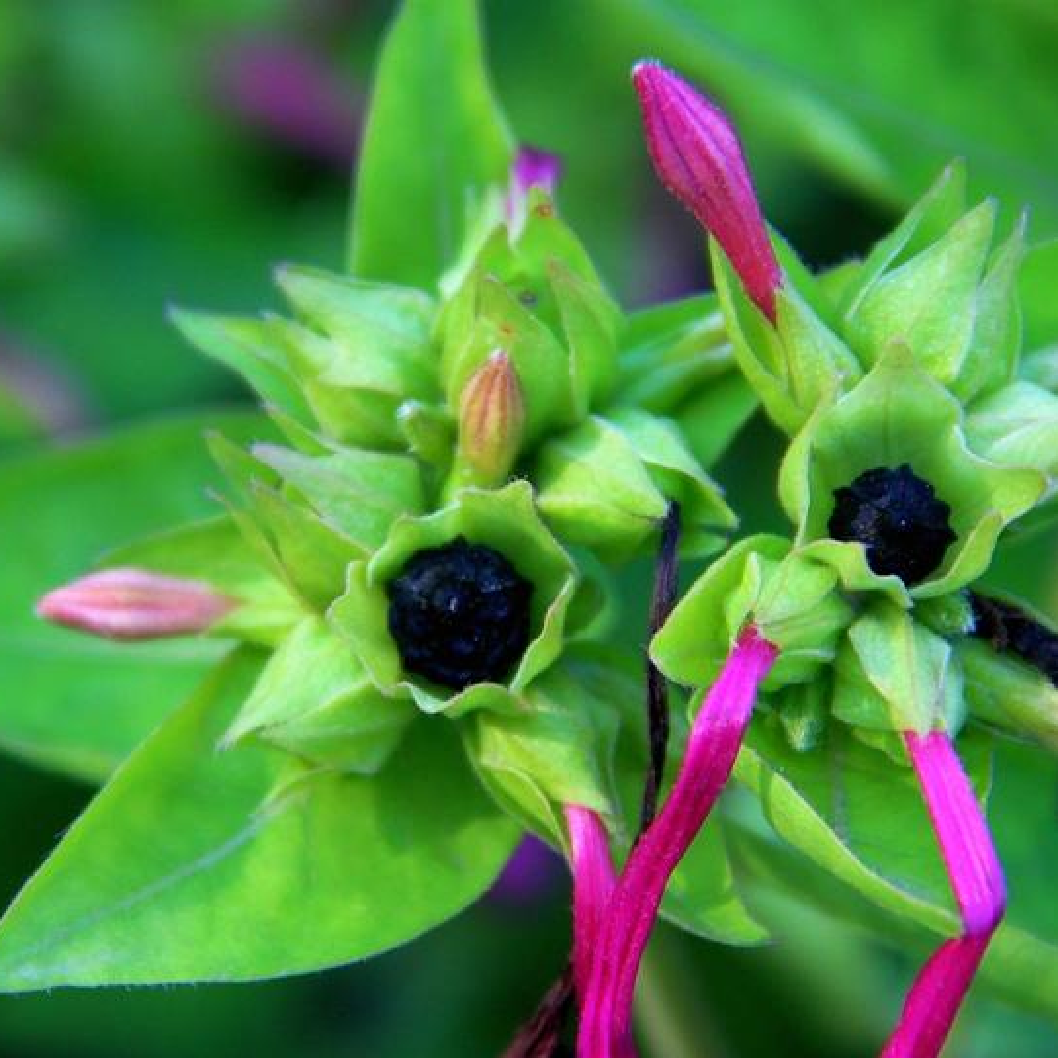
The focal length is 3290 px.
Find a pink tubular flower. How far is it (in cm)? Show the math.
Pixel: (967, 892)
Opposite edges: (931, 1057), (947, 736)
Span in the image = √((947 − 931)² + (1057 − 736)²) = 321 px
True span ≈ 1.6 cm
Depth = focal length × true span / span in the image = 3290 × 1.6 / 321 = 16.4 cm
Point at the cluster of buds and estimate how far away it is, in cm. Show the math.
Pixel: (444, 519)
Opposite edges: (327, 765), (556, 161)
Span in the image = √((556 − 327)² + (765 − 161)²) = 646 px
True span ≈ 3.5 cm
Depth = focal length × true span / span in the image = 3290 × 3.5 / 646 = 17.8 cm
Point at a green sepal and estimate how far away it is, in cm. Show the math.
Pixel: (898, 440)
Opposite edges: (808, 421), (1013, 519)
Span in the image = √((1013 − 808)² + (519 − 421)²) = 227 px
True span ≈ 1.2 cm
Depth = focal length × true span / span in the image = 3290 × 1.2 / 227 = 17.4 cm
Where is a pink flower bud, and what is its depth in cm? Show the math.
Pixel: (708, 175)
Opposite edges: (646, 61), (773, 321)
Span in the image = √((773 − 646)² + (321 − 61)²) = 289 px
True span ≈ 1.5 cm
Depth = focal length × true span / span in the image = 3290 × 1.5 / 289 = 17.1 cm
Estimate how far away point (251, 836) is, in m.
0.18
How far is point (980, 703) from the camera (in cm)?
16.9
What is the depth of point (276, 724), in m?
0.17
